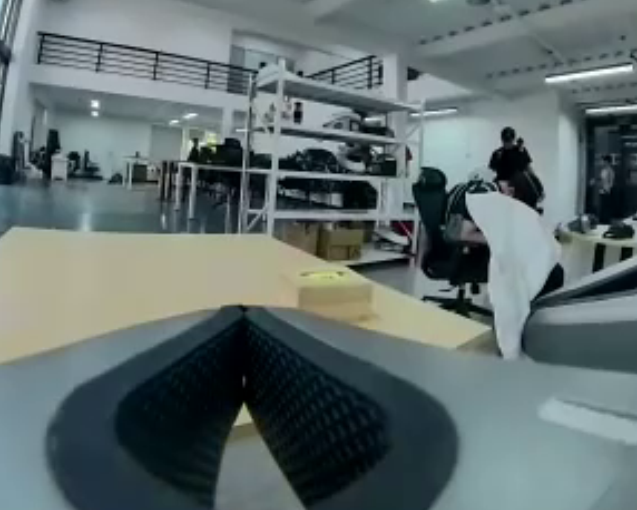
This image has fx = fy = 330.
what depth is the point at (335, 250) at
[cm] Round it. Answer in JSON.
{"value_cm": 321}
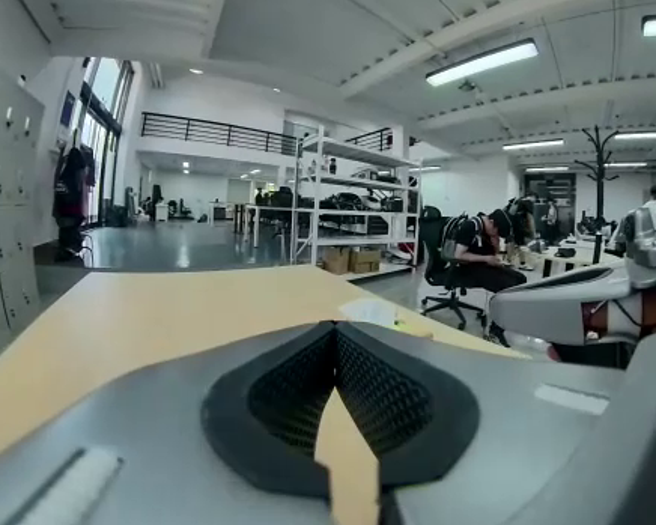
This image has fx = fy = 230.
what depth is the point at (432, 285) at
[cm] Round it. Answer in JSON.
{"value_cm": 216}
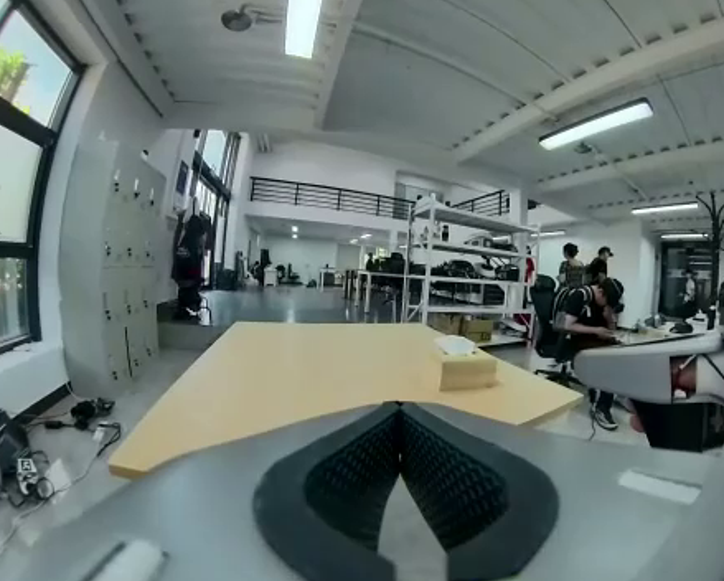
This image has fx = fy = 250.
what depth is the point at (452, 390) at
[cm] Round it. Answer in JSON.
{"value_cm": 57}
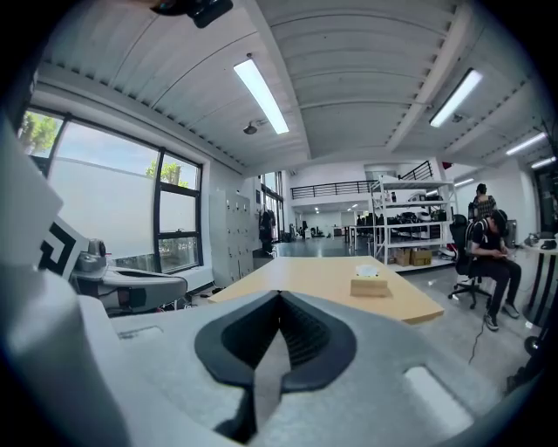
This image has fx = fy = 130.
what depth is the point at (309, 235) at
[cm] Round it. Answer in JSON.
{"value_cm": 532}
